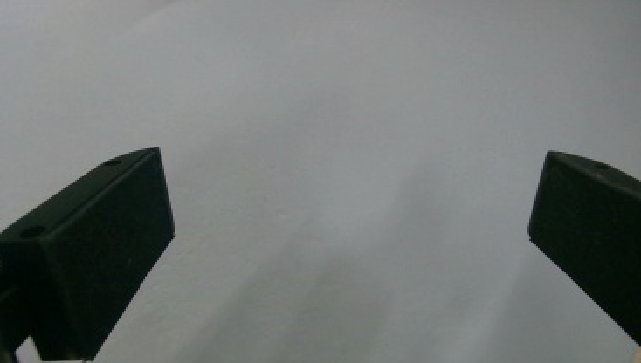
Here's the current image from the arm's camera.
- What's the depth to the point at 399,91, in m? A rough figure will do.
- The depth is 0.18 meters.
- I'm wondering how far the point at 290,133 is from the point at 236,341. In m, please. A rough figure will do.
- The distance is about 0.09 meters.
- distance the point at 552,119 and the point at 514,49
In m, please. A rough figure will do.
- I'd say 0.05 meters.
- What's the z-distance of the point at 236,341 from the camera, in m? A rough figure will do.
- Roughly 0.13 meters from the viewpoint.
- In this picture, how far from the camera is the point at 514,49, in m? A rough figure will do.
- I'd estimate 0.20 meters.
